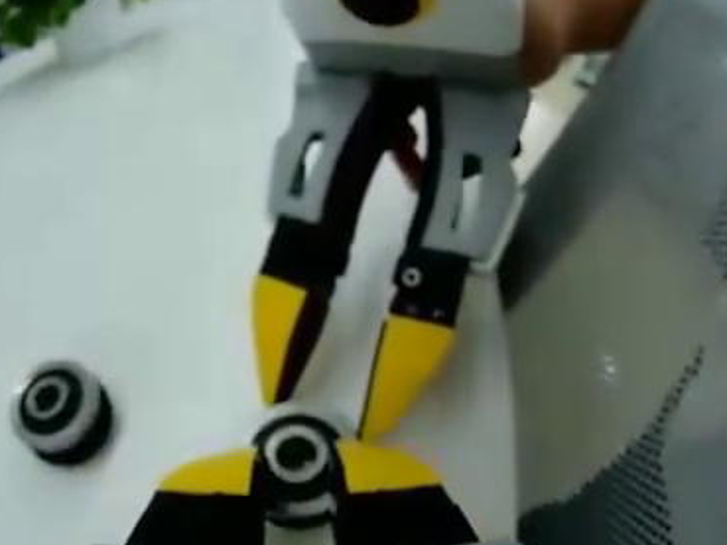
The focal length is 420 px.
At what distance from the camera does the wheel at column 298, row 467 appear?
[A] 5 inches
[B] 3 inches

A

At what distance from the camera does the point at column 412, row 481 appear?
[A] 3 inches
[B] 9 inches
[C] 6 inches

A

At what distance from the camera does the point at column 123, row 339 appear?
[A] 7 inches
[B] 4 inches

A

At what distance from the camera does the point at column 467, row 124 appear?
[A] 1 inch
[B] 3 inches
[C] 2 inches
[D] 5 inches

D

At what distance from the camera does the point at column 164, row 431 appear?
[A] 6 inches
[B] 2 inches
[C] 3 inches

A

